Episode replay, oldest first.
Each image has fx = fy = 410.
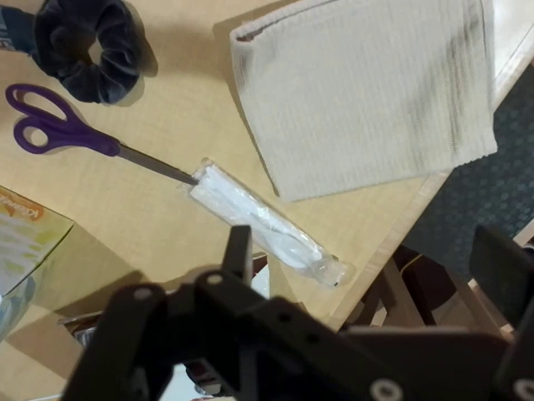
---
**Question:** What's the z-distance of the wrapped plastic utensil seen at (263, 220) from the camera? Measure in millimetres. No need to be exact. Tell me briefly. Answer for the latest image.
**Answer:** 451 millimetres or so.

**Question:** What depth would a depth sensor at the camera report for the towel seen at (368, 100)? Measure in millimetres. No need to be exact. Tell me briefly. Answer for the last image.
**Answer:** Estimated at 385 millimetres.

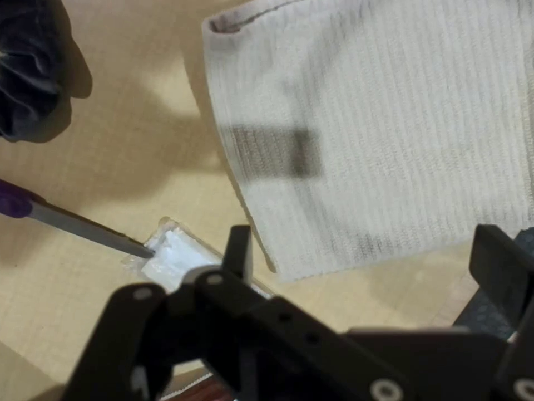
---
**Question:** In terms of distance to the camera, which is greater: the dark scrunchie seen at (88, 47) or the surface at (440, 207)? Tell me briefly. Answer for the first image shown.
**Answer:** Probably the surface at (440, 207).

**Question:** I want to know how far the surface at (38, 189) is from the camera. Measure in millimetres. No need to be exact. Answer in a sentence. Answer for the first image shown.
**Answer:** It's roughly 465 millimetres from the lens.

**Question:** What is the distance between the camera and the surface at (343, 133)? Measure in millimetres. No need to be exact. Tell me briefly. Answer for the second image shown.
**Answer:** 260 millimetres from the camera.

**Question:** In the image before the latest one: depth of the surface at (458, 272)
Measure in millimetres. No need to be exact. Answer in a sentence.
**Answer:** It's about 833 millimetres away.

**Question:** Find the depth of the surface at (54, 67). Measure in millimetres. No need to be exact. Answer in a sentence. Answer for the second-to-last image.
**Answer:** The surface at (54, 67) sits about 385 millimetres away.

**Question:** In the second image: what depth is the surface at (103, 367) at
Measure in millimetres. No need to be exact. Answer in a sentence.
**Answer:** It's roughly 83 millimetres from the lens.

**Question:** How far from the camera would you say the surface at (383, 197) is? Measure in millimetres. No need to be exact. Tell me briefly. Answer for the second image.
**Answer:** Roughly 272 millimetres from the viewpoint.

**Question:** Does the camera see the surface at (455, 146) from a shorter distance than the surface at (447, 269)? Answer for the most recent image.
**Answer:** yes

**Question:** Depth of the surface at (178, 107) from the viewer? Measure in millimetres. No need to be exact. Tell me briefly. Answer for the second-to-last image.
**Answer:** Around 412 millimetres.

